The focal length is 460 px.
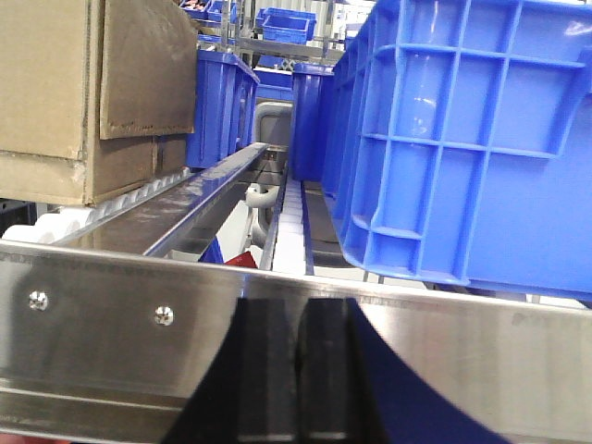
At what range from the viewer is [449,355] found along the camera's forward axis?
0.719 ft

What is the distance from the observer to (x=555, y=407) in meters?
0.218

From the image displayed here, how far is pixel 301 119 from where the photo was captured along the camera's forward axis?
0.673 meters

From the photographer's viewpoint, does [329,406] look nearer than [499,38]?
Yes

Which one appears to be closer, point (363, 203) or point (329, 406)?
point (329, 406)

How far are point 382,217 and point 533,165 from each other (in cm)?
9.3

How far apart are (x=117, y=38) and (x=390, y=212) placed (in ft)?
0.858

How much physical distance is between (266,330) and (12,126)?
342mm

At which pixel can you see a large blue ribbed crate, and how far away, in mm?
(463, 147), 266 mm

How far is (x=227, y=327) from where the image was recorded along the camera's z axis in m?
0.214

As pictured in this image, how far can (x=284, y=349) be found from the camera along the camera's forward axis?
0.088m

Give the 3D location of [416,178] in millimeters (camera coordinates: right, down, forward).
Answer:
(73, -17, 275)

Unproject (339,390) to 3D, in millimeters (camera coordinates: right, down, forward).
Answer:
(8, 32, 80)

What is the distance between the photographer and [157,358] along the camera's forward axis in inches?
8.39

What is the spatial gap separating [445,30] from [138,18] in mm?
276

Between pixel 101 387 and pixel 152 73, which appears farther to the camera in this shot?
pixel 152 73

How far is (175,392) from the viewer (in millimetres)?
214

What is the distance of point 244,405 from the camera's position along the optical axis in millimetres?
73
